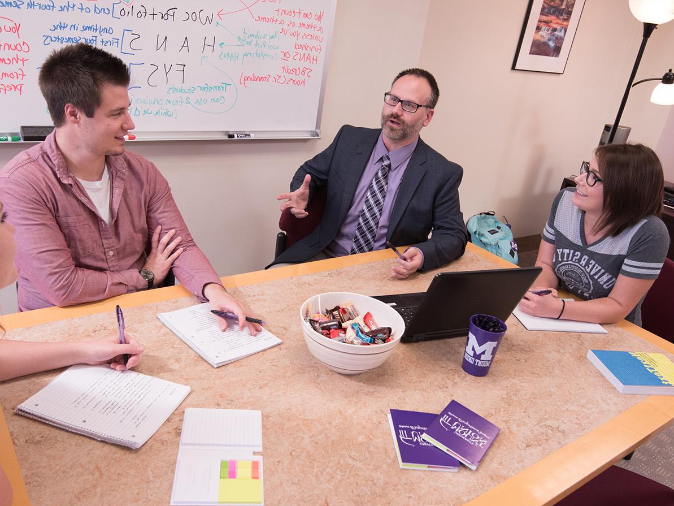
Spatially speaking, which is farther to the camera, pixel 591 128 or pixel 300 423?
pixel 591 128

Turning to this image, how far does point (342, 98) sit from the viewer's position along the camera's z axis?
2.89m

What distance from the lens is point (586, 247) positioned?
6.35 feet

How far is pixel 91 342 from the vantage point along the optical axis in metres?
1.10

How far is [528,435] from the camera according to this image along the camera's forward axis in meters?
1.15

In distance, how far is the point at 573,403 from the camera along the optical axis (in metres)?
1.29

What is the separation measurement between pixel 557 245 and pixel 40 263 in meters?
1.73

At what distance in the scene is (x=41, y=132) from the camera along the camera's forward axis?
1.99 meters

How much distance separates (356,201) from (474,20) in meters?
1.96

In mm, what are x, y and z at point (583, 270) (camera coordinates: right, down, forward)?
(838, 63, 1928)

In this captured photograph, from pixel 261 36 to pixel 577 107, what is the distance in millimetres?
3206

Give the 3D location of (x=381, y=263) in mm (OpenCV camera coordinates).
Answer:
(147, 37, 1884)

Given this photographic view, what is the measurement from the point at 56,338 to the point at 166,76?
4.79 ft

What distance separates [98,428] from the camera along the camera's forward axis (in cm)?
93

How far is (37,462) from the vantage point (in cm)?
85

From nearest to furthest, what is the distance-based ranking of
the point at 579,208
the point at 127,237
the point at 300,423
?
the point at 300,423
the point at 127,237
the point at 579,208

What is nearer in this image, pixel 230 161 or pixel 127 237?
pixel 127 237

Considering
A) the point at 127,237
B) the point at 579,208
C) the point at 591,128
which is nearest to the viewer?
the point at 127,237

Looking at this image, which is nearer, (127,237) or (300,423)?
(300,423)

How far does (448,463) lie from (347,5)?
2.35 metres

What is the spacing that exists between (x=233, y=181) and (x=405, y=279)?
1278 millimetres

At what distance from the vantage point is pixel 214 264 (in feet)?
9.41

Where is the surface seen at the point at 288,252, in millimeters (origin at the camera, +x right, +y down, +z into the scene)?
(-210, -1, 2265)
